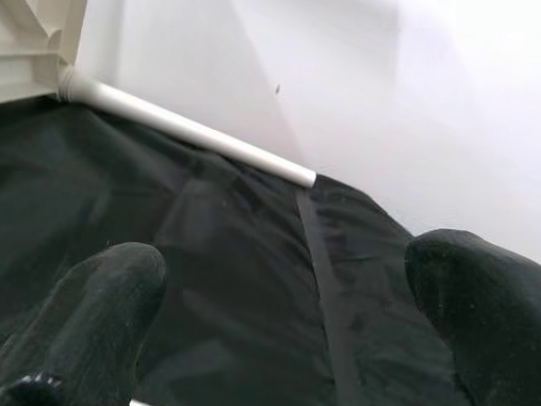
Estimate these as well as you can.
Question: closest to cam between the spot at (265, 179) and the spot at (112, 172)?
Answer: That would be the spot at (112, 172).

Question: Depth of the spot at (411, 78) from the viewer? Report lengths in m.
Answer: The camera is 0.625m from the spot at (411, 78).

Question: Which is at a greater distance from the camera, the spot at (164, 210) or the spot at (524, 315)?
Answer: The spot at (164, 210) is the farther one.

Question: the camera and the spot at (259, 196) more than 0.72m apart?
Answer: No.

